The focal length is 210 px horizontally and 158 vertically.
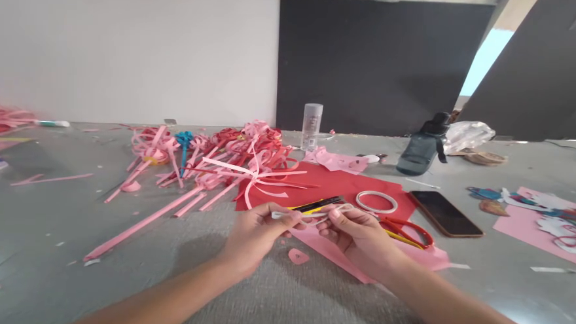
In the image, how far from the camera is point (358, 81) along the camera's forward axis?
111.2cm

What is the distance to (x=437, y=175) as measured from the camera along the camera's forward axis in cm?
60.8

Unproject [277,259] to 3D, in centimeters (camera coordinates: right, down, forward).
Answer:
(-1.8, 20.9, 31.7)

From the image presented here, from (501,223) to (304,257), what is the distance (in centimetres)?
45.2

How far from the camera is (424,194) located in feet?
1.633

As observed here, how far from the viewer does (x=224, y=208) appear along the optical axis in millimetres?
437

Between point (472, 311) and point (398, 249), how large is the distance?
98 millimetres

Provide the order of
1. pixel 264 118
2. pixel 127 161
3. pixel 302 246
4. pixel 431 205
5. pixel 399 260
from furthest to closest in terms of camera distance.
pixel 264 118, pixel 127 161, pixel 431 205, pixel 302 246, pixel 399 260

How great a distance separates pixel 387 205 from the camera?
45.4 cm

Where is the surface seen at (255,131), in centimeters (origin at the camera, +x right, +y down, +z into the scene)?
(-10.9, -13.4, 71.6)

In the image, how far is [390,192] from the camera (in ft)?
1.647

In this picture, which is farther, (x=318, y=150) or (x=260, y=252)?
(x=318, y=150)

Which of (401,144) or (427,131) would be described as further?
(401,144)

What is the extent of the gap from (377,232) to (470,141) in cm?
75.3

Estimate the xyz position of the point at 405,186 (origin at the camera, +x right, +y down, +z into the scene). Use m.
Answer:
(0.318, 0.087, 0.535)

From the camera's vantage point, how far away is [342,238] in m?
0.298

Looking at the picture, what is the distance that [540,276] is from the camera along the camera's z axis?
29.3 centimetres

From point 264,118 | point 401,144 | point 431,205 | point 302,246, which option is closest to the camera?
point 302,246

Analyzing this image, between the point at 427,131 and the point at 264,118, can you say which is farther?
the point at 264,118

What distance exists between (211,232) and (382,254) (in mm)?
293

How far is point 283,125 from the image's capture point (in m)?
1.019

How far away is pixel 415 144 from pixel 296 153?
1.210 feet

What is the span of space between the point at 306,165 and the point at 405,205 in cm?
30.3
